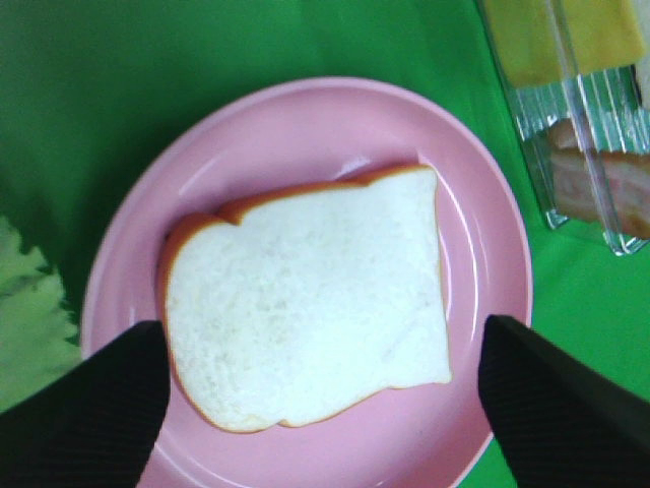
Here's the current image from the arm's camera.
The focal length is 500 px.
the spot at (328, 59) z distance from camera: 23.4 cm
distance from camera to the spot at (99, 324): 18.1 cm
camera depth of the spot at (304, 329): 21.1 cm
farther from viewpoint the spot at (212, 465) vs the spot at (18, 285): the spot at (212, 465)
